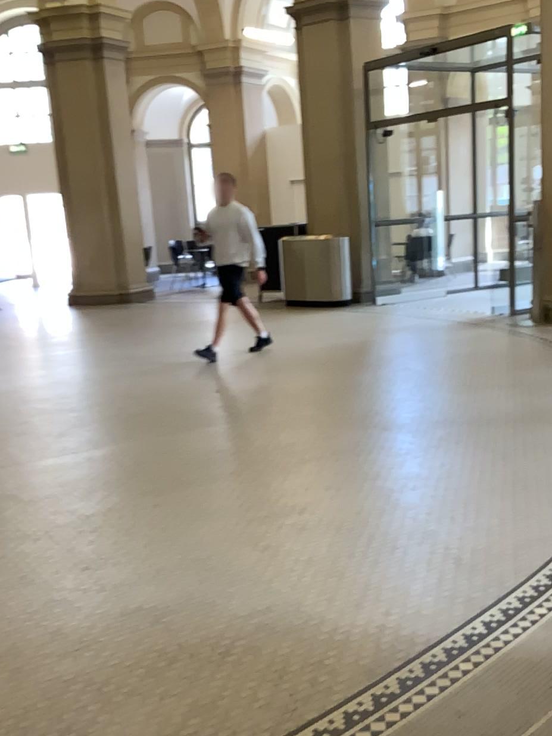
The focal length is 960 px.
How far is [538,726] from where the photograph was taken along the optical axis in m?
2.57

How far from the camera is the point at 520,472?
15.8 feet

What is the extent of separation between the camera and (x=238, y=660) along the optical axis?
311cm

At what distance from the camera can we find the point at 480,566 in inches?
147

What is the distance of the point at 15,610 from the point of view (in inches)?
144

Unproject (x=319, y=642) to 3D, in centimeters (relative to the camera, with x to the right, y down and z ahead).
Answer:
(15, 93, 320)

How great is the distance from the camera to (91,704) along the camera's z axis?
2881 millimetres

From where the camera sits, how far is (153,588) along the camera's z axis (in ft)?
12.4

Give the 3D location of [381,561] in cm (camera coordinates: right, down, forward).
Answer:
(43, 80, 389)

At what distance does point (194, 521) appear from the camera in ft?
14.9

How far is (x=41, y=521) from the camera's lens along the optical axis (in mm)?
4695
